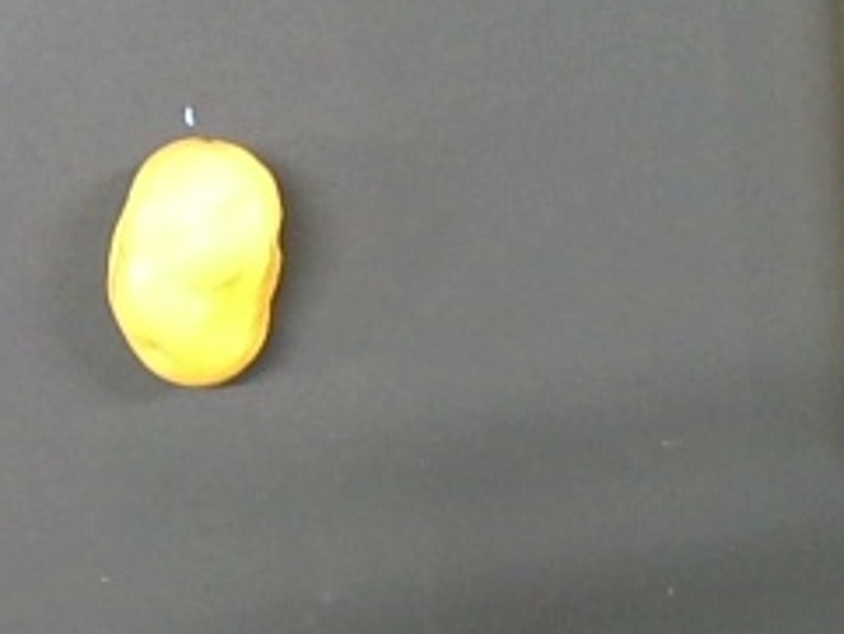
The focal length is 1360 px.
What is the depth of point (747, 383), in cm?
55.4
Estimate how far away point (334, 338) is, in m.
0.544
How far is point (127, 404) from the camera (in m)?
0.548
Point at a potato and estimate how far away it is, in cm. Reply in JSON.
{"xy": [197, 267], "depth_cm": 48.4}
